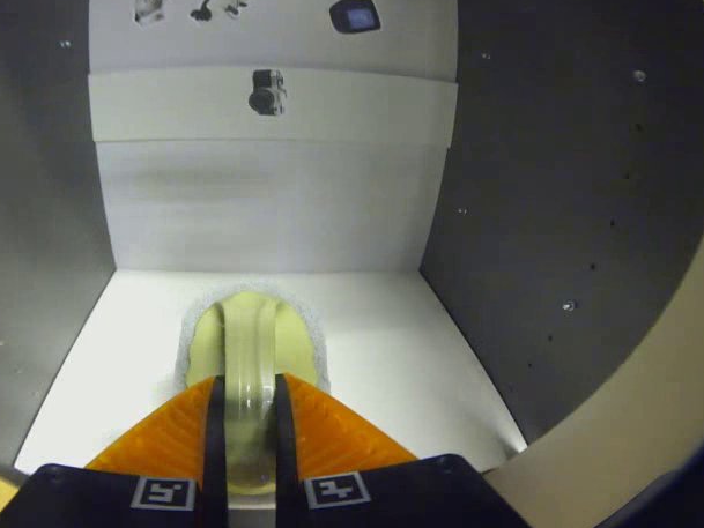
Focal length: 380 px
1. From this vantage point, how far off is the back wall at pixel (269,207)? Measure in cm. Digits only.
33
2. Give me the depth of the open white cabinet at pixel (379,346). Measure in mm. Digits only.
301
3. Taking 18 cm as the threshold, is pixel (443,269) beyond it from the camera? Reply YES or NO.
YES
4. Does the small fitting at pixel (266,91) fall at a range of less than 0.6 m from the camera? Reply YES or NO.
YES
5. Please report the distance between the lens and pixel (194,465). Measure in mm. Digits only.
85
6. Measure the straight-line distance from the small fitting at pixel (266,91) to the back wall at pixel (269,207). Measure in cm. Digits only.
12
